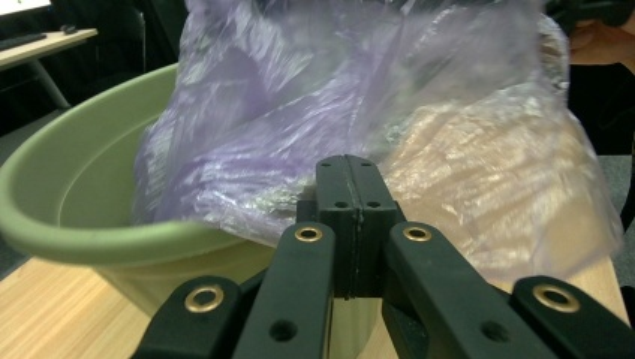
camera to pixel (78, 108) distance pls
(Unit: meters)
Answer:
Approximately 0.211 meters
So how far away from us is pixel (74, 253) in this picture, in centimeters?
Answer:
Approximately 10.6 centimeters
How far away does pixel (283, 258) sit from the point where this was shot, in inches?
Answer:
Approximately 2.6 inches
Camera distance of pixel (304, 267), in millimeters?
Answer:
Approximately 65 millimeters
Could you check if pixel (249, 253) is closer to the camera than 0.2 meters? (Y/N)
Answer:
Y
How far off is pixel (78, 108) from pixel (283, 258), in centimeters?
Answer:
Approximately 21.7 centimeters
